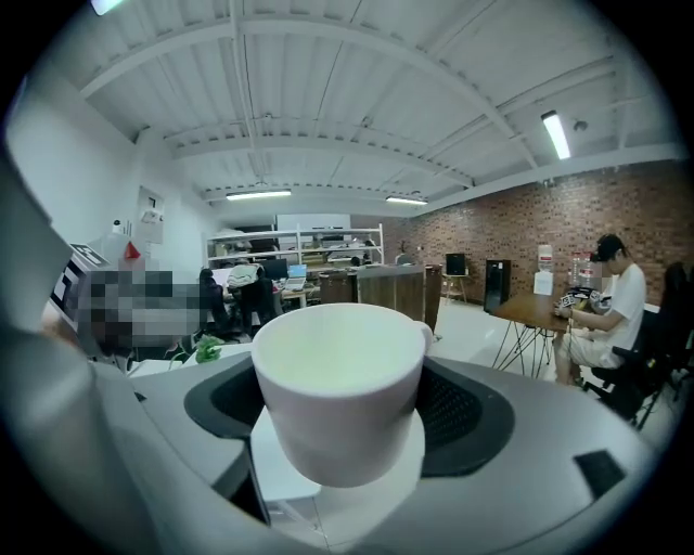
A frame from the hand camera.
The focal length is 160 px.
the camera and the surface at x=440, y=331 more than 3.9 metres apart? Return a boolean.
False
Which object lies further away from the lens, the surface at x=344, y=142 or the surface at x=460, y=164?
The surface at x=460, y=164
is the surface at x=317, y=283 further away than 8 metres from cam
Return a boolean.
False
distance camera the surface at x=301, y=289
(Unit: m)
About 2.52 metres
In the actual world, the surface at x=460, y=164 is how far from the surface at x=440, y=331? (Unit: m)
About 2.90 metres
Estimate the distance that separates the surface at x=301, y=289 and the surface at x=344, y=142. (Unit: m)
About 2.27 metres
